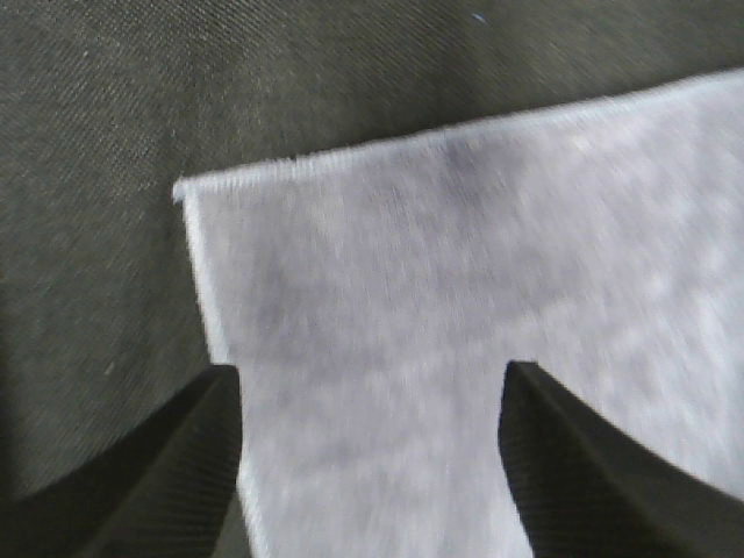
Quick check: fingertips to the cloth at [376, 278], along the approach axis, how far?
8.5 cm
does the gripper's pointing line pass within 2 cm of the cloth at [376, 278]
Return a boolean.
true
